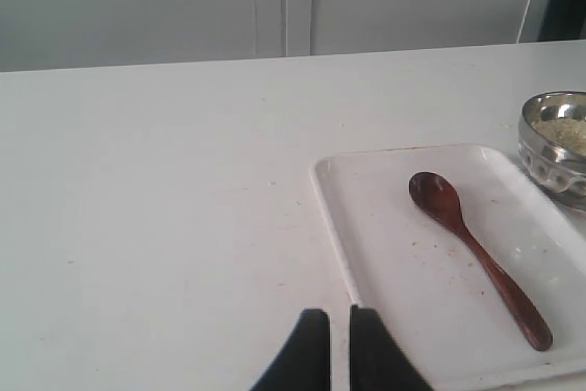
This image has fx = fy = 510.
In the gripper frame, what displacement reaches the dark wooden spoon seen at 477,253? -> right by 121 millimeters, then down by 115 millimeters, then forward by 289 millimeters
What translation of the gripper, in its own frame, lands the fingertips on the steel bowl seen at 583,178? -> right by 224 millimeters, then down by 65 millimeters, then forward by 341 millimeters
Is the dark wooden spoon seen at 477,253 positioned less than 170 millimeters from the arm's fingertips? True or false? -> false
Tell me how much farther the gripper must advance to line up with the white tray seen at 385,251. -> 291 millimeters
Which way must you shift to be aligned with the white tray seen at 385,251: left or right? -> right
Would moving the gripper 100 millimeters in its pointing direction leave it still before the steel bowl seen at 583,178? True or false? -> true
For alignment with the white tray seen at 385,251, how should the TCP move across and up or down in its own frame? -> right by 44 millimeters, then down by 114 millimeters
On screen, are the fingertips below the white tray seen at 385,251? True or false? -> true
